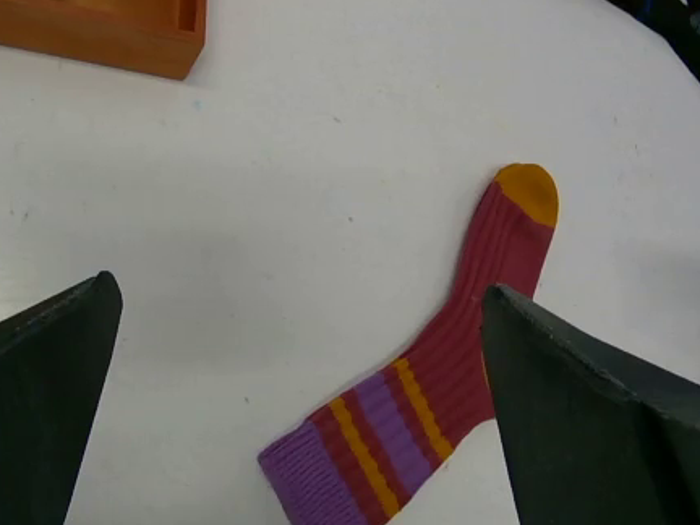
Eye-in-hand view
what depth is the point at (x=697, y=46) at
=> Estimated at 0.703 metres.
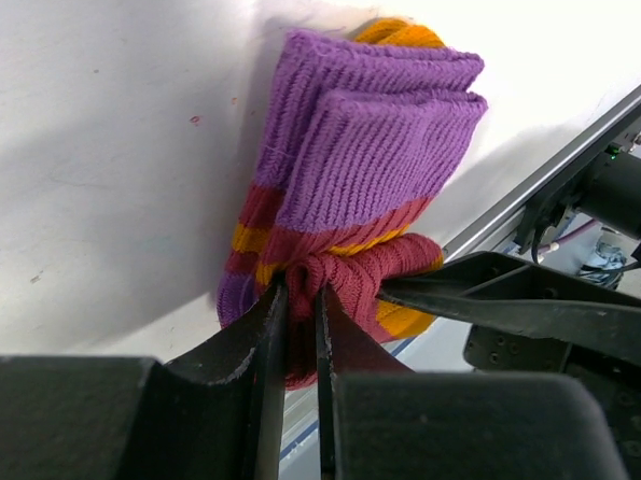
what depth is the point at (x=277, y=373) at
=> Estimated at 0.108 metres.
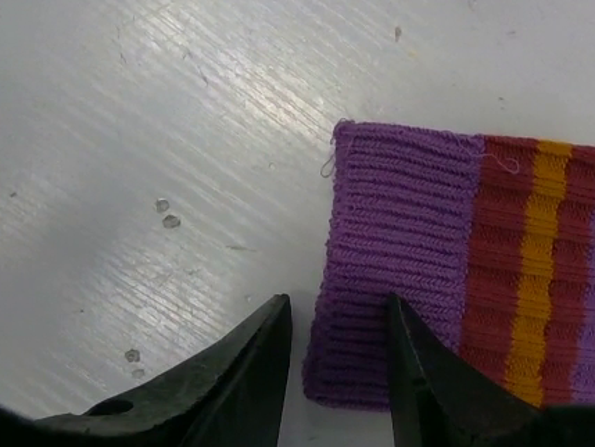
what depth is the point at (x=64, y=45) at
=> Estimated at 0.160 metres.
